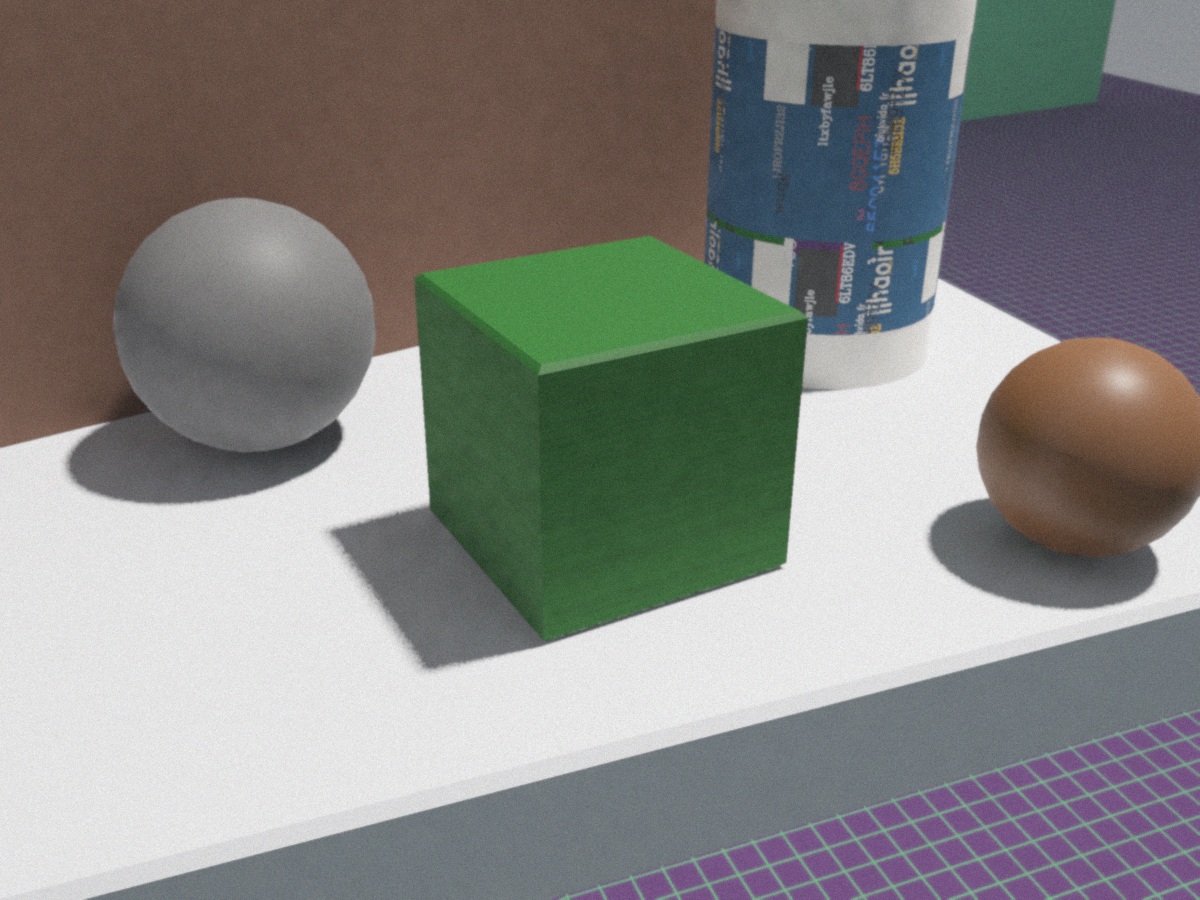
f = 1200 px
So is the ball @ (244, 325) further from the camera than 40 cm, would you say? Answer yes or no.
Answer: no
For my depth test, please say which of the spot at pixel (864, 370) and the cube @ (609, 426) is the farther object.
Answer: the spot at pixel (864, 370)
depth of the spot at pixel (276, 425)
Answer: 26.0 cm
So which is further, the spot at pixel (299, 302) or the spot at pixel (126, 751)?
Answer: the spot at pixel (299, 302)
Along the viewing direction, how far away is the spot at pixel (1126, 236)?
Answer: 340.9 cm
